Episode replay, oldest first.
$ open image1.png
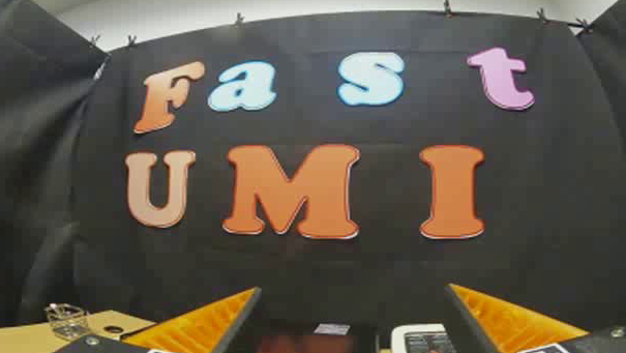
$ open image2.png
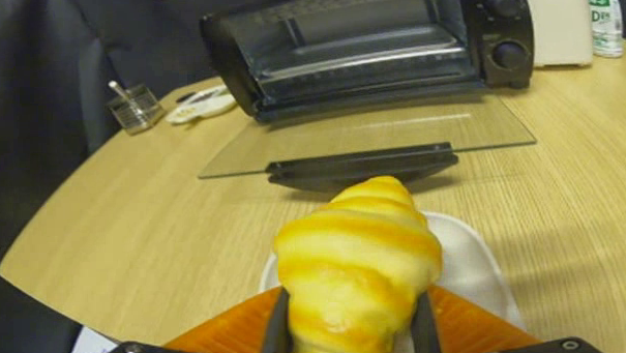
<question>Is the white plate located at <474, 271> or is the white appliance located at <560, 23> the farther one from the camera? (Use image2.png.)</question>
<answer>white appliance</answer>
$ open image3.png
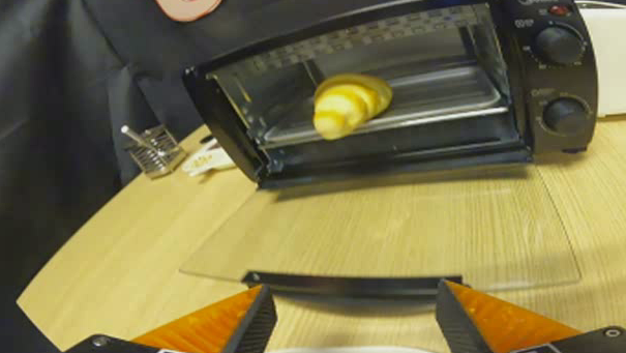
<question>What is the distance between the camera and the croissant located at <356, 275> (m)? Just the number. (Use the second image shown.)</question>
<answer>0.118</answer>
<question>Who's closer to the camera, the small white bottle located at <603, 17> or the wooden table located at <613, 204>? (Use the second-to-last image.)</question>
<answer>wooden table</answer>
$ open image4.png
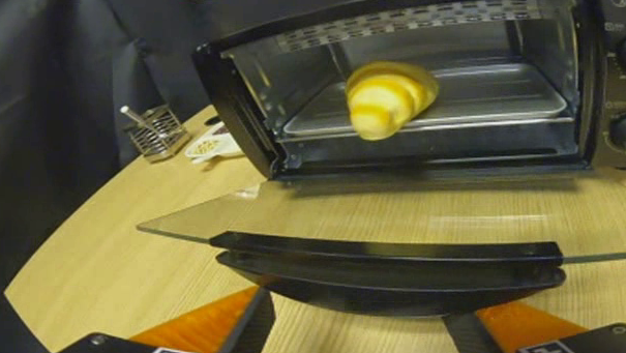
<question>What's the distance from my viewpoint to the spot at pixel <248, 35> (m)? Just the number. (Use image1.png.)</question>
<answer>1.096</answer>
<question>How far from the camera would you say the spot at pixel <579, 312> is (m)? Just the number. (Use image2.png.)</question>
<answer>0.121</answer>
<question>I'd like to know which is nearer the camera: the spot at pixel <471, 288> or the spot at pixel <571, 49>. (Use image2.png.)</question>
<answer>spot at pixel <471, 288></answer>
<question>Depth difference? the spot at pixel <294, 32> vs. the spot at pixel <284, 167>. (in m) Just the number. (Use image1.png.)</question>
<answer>0.145</answer>
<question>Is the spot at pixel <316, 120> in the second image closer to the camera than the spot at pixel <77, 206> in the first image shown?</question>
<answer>Yes</answer>
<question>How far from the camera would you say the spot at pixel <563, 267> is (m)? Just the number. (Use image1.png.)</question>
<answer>0.676</answer>
